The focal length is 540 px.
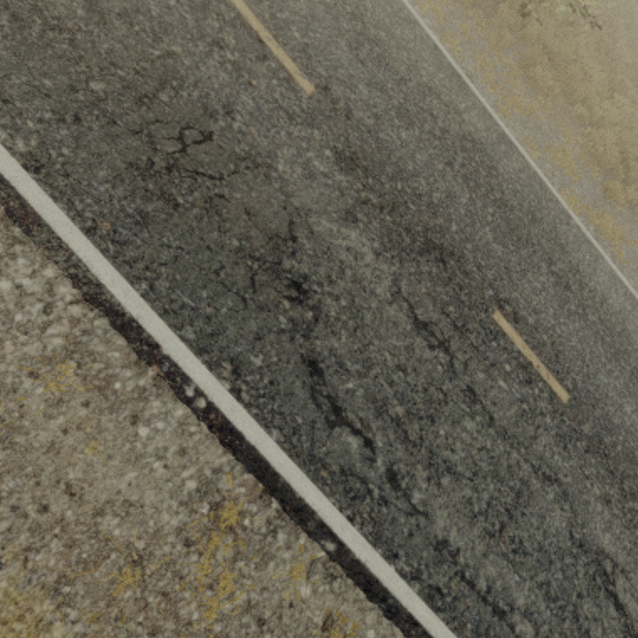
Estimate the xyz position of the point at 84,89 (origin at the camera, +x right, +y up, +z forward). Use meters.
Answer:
(-2.42, 2.43, 5.69)

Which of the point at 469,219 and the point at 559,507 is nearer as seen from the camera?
the point at 559,507

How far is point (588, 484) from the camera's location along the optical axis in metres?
7.64

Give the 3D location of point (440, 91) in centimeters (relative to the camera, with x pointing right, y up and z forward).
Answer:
(210, 395, 865)

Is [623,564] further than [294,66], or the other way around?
[623,564]

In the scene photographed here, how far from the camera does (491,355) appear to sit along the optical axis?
7.40m

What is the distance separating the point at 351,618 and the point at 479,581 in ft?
5.29

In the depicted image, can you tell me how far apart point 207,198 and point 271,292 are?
1.25 m

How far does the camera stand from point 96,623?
491cm

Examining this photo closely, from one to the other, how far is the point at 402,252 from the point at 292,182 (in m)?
1.74

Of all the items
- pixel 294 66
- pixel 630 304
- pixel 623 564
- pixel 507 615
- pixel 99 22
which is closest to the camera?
pixel 99 22

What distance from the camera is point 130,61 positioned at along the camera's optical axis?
599 cm

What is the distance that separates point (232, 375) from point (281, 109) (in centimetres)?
344

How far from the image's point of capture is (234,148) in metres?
6.32

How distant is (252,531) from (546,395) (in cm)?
454

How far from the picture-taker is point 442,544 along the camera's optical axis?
20.8 feet

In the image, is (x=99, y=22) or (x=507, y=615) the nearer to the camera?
(x=99, y=22)

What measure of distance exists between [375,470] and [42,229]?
4136mm

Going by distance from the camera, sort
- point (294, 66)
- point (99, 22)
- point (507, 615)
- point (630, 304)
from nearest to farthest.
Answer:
point (99, 22) < point (507, 615) < point (294, 66) < point (630, 304)

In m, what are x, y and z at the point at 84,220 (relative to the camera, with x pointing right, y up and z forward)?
(-2.21, 0.99, 5.43)

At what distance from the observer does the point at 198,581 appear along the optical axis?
17.3ft

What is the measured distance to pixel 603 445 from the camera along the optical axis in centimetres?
801

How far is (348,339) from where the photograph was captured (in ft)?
21.0
